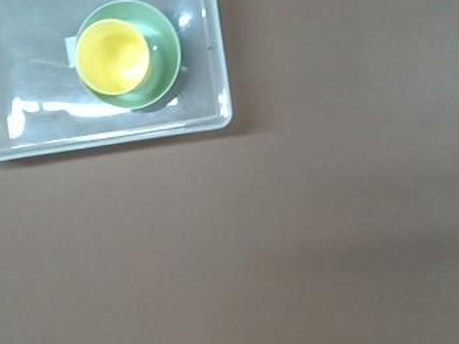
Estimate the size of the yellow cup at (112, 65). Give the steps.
True size ≈ 7.6 cm
Edge pixels: (112, 19), (112, 94)
Size in the image = 94 − 19 = 75 px
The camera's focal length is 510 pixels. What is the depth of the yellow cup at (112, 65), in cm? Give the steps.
Depth = focal length × true size / size in the image = 510 × 7.6 / 75 = 51.7 cm
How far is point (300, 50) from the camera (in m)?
0.607
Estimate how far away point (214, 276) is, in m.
0.649
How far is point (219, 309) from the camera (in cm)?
65.5
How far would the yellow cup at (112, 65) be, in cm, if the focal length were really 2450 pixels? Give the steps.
Depth = focal length × true size / size in the image = 2450 × 7.6 / 75 = 248.3 cm
